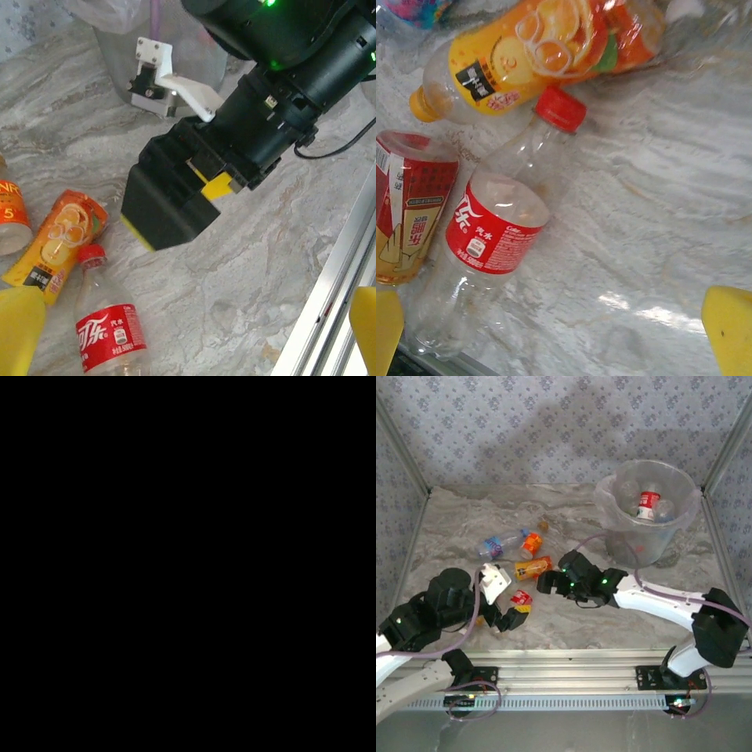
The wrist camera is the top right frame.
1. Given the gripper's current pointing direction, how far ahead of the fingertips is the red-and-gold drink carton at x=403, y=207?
About 15.9 cm along the axis.
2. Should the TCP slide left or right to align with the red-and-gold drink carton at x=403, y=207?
Left, I think.
